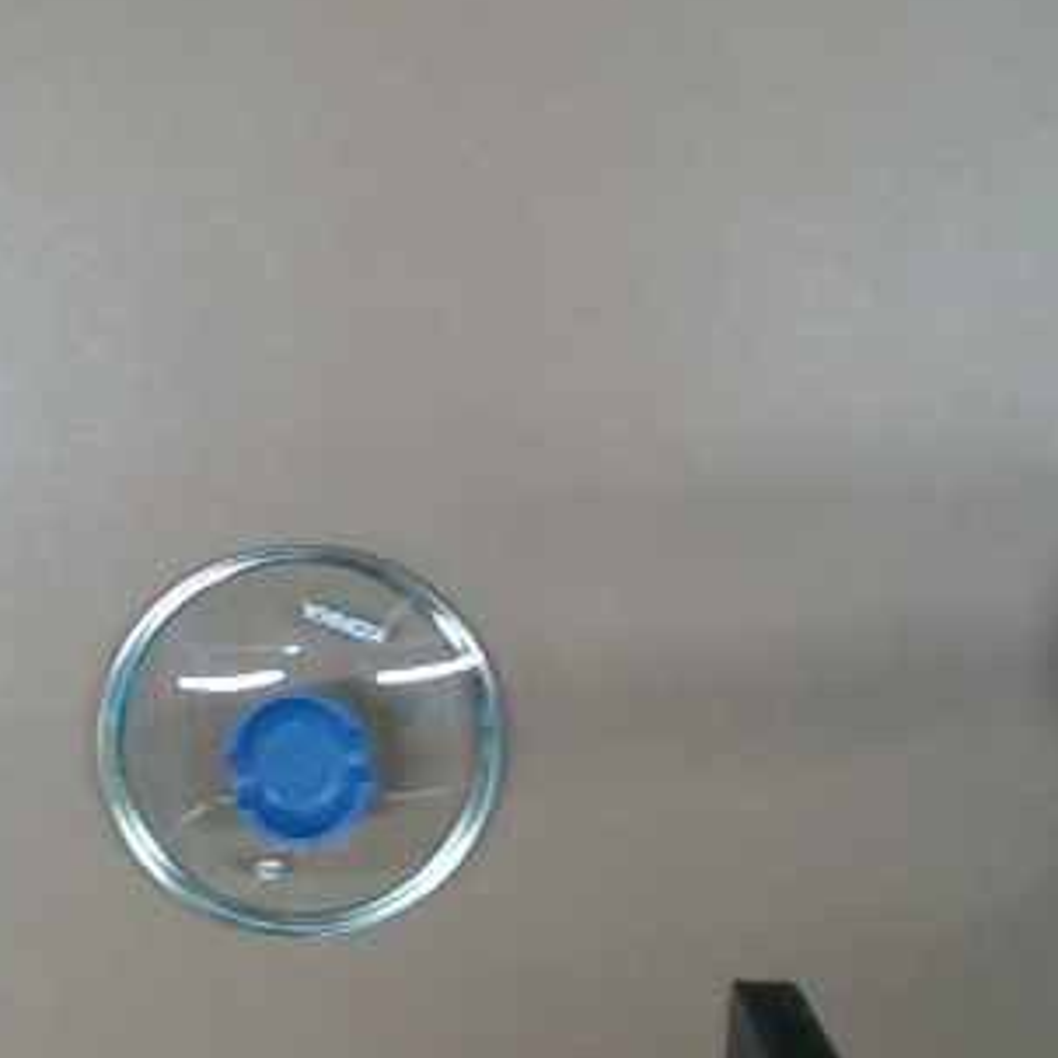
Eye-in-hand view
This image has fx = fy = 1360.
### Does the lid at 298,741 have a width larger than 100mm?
yes

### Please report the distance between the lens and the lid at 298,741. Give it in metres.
0.539

